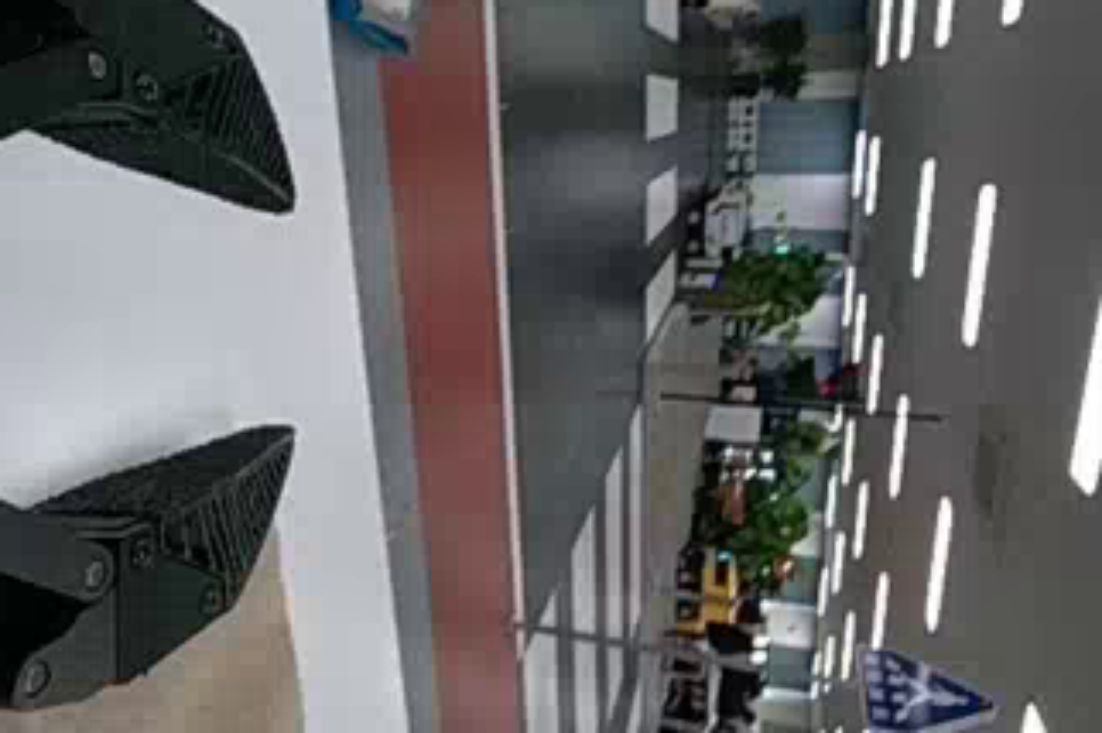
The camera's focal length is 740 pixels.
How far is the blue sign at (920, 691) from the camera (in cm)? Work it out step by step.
Physical span ≈ 42.3 cm
Edges: (867, 691), (977, 691)
Apparent span = 977 − 867 = 110 px
Depth = focal length × physical span / apparent span = 740 × 42.3 / 110 = 284.6 cm
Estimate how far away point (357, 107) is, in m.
2.082
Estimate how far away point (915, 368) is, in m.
7.992
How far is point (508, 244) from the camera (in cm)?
332.1
